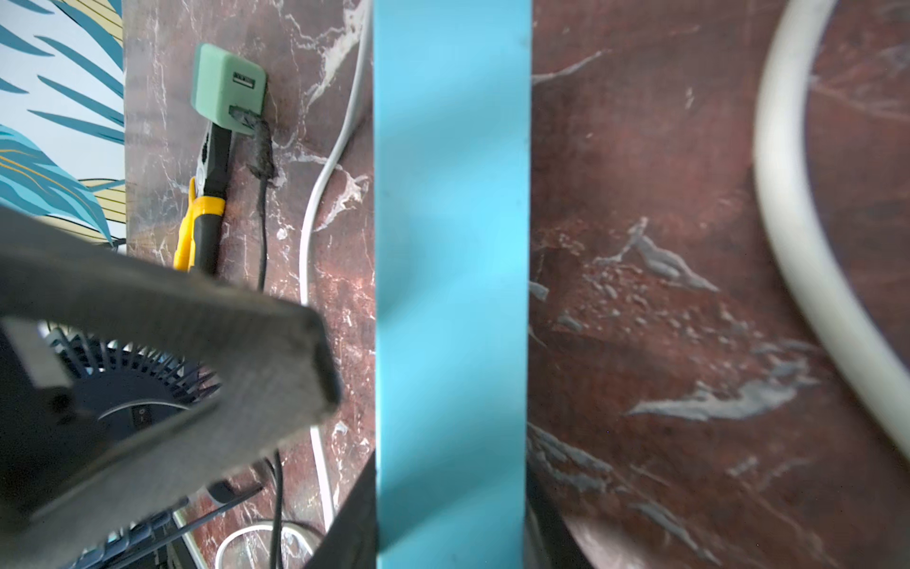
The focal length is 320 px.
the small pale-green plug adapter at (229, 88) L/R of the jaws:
Left.
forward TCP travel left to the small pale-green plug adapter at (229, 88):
15.7cm.
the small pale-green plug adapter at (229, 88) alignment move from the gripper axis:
13.4cm to the left; 9.8cm up.
